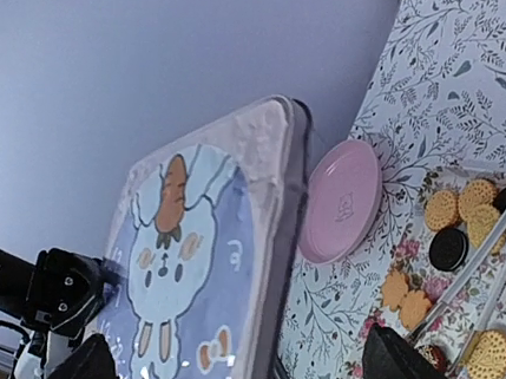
**If a curtain were drawn across the photo starting from the right edge, would the black cookie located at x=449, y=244 be hidden before the centre is?**
yes

**To line up the gripper with the black cookie, which way, left or right, should the black cookie be moved in the camera's view?**
left

